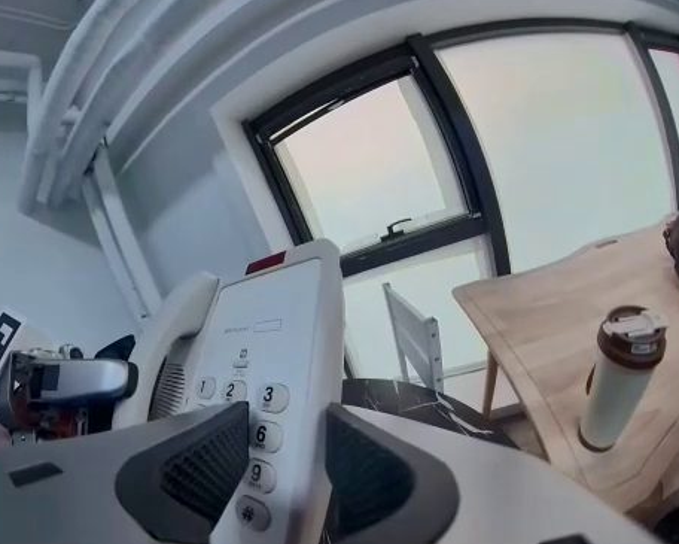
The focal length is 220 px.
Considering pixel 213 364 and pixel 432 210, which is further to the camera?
pixel 432 210

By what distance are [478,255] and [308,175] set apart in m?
0.921

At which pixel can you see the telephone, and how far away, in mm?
(259,355), 106 mm

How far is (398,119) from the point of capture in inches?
38.86

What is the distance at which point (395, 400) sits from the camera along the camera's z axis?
1.522 feet

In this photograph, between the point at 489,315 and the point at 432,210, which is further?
the point at 432,210

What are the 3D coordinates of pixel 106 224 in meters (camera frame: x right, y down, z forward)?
(-1.165, -0.292, 0.777)

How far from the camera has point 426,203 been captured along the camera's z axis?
3.533 feet

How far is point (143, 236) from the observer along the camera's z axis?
0.990m

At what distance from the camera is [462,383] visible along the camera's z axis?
117.7 cm

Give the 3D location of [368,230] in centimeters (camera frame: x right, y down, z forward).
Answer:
(14.8, -21.0, 115.8)

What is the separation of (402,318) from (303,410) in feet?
2.030

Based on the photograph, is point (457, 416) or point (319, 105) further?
point (319, 105)

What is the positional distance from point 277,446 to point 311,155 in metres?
1.214

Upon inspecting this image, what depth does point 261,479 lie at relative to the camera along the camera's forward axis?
0.077 metres

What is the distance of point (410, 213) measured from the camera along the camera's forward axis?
3.622ft

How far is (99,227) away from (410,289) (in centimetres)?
169.1

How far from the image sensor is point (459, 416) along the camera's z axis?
14.47 inches
